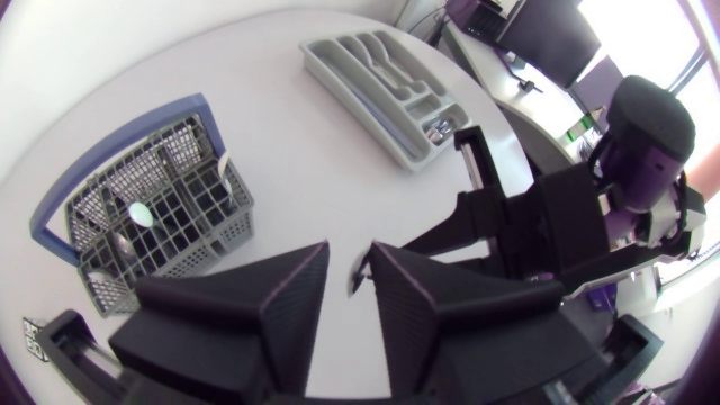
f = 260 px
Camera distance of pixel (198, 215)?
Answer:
Maybe 0.218 metres.
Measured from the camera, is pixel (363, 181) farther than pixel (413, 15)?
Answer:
No.
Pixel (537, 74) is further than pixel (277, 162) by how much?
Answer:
Estimated 0.796 metres.
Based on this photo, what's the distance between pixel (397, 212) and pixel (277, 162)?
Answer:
roughly 0.216 metres
